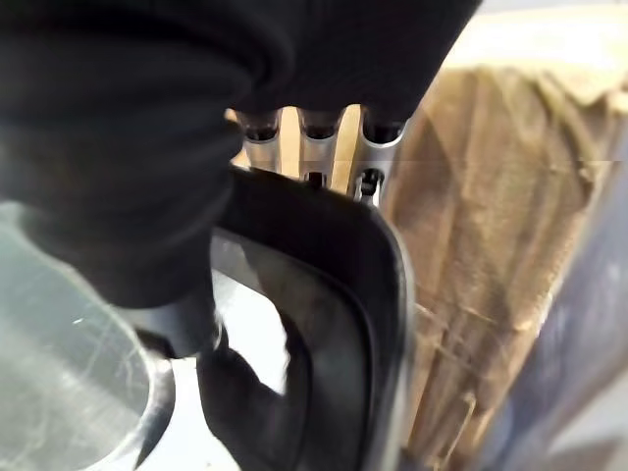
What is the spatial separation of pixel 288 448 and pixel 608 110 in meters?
0.187

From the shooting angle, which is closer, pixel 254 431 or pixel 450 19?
pixel 450 19

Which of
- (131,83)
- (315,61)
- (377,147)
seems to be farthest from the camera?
(377,147)

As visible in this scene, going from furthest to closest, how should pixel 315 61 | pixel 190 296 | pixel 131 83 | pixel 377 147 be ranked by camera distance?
pixel 377 147 > pixel 190 296 > pixel 315 61 > pixel 131 83

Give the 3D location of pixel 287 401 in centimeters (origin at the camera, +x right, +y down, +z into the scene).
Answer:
(-0.4, 5.8, 11.9)

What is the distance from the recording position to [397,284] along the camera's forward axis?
98mm

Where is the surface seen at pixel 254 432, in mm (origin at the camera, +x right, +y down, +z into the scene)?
(-16, 67, 115)

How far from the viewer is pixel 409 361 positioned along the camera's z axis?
0.079m

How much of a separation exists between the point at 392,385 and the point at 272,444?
6.1 cm

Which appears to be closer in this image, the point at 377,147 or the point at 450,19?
the point at 450,19

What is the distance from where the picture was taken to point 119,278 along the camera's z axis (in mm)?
72

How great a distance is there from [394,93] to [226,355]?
0.365ft

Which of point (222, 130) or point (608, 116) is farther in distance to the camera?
point (608, 116)

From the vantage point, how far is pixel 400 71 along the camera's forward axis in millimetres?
70

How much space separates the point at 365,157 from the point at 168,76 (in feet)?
0.278

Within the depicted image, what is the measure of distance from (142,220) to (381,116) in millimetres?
72

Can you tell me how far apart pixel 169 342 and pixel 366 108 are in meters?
0.093

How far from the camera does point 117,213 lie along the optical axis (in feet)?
0.188

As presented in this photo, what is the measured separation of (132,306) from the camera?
0.081 metres

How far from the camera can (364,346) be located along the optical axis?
0.385 feet

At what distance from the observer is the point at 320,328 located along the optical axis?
5.06 inches

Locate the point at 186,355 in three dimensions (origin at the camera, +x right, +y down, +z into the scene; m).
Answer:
(-0.039, 0.036, 0.107)

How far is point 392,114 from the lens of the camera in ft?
0.294
